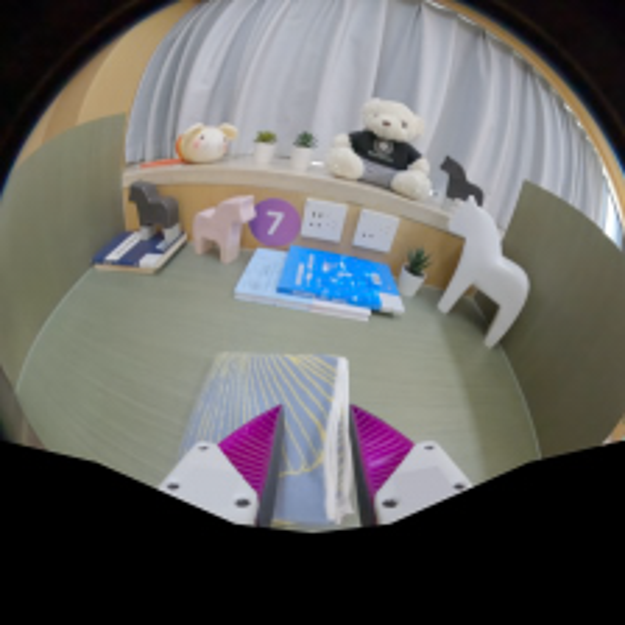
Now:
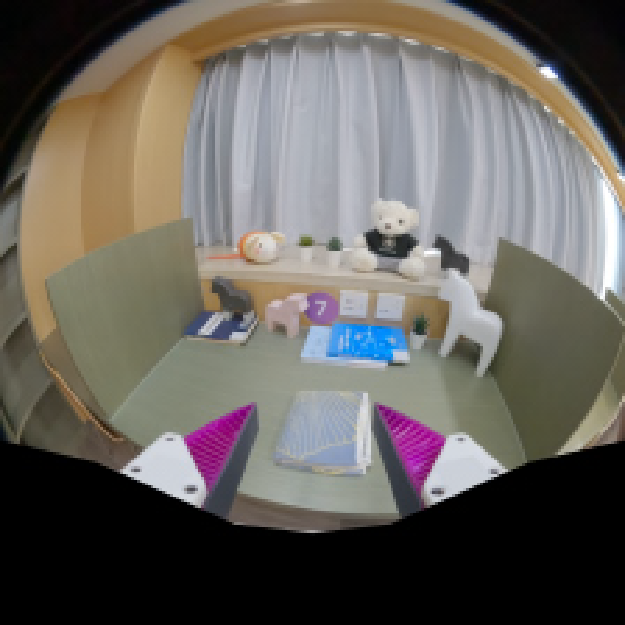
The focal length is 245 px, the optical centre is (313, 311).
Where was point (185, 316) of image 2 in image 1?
[97, 238]
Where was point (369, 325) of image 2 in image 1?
[343, 254]
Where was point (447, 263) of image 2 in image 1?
[454, 193]
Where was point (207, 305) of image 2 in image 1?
[129, 224]
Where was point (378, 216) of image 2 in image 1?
[372, 113]
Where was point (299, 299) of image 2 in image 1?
[242, 203]
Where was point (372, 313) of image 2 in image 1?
[349, 237]
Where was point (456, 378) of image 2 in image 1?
[462, 345]
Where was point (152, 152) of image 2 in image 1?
out of view
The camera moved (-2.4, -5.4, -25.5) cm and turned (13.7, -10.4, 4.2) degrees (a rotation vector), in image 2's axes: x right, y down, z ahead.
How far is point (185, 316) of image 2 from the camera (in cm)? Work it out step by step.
Match in image 1: (97, 238)
Lens distortion: too large to triangulate
Estimated depth ≈ 78.7 cm
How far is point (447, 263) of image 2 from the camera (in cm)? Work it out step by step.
Match in image 1: (454, 193)
Lens distortion: too large to triangulate
Estimated depth ≈ 73.0 cm
